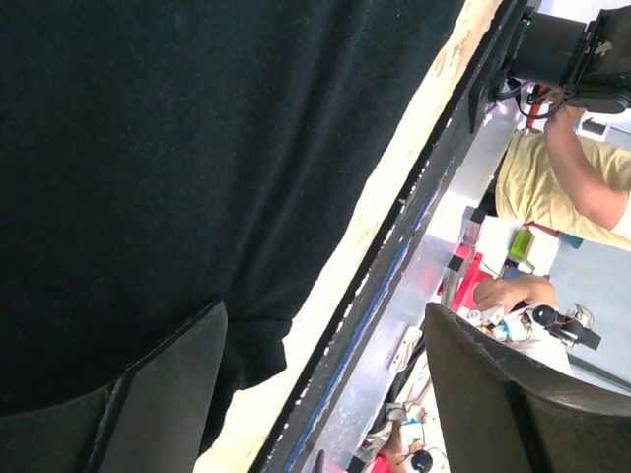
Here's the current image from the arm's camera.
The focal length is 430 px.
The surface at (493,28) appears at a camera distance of 0.375 m.
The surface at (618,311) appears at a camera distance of 2.349 m.
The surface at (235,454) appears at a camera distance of 0.243 m.
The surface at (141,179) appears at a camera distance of 0.098 m.
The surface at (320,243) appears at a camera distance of 0.161 m.
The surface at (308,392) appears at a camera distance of 0.314 m.
